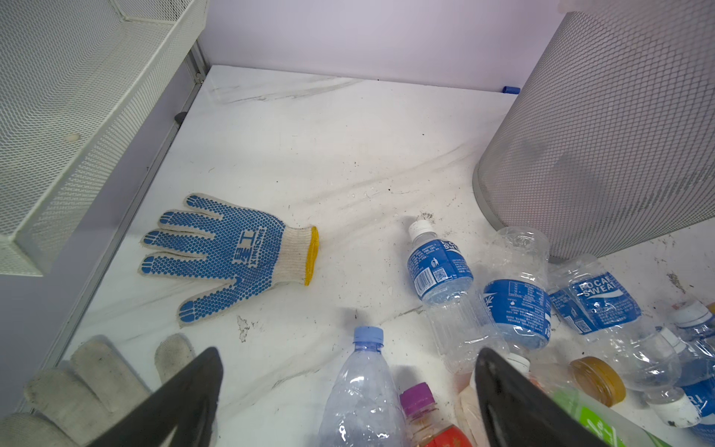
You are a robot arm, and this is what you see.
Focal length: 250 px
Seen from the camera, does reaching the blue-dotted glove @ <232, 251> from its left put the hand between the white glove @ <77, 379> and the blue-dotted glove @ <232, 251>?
Yes

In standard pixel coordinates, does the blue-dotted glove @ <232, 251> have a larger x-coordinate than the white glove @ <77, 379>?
Yes

